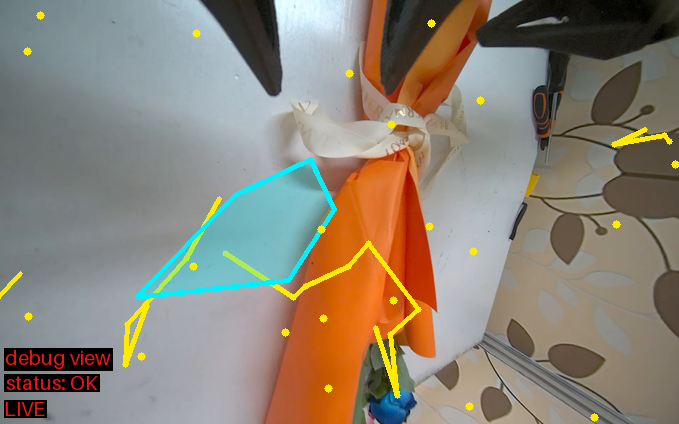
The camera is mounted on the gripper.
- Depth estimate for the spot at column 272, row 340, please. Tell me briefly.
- Approximately 9.9 inches.
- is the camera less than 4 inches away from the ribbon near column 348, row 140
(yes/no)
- No
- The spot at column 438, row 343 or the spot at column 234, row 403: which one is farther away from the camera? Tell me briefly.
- Probably the spot at column 438, row 343.
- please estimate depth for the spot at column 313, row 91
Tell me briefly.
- About 8.3 inches from the camera.
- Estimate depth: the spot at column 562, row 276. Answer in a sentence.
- It's about 22.5 inches away.
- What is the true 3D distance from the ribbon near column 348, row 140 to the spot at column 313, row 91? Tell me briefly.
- Straight line: 2.4 inches.
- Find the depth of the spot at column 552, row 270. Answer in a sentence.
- It's roughly 23.1 inches from the lens.
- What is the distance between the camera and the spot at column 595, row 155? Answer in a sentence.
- The spot at column 595, row 155 sits about 20.7 inches away.
